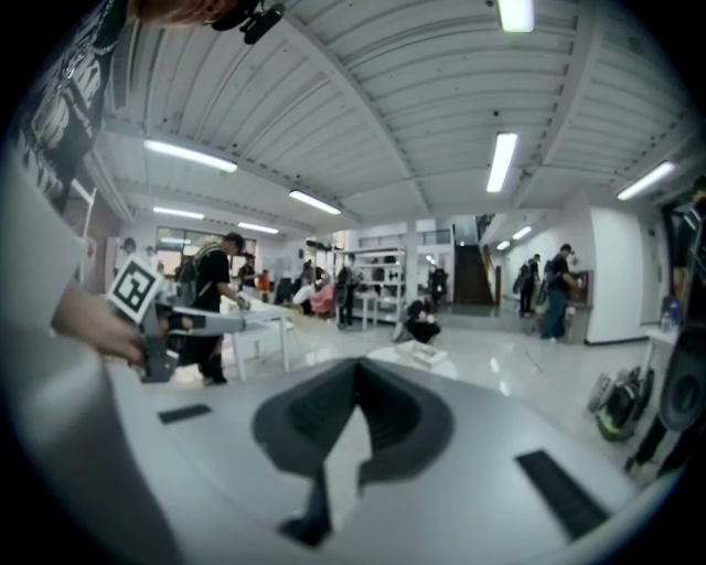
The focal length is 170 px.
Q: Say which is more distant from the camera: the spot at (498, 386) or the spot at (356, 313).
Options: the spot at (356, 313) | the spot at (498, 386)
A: the spot at (356, 313)
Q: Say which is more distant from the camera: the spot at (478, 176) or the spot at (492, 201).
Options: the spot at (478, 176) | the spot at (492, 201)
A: the spot at (492, 201)
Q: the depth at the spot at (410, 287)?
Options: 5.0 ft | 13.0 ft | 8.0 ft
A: 13.0 ft
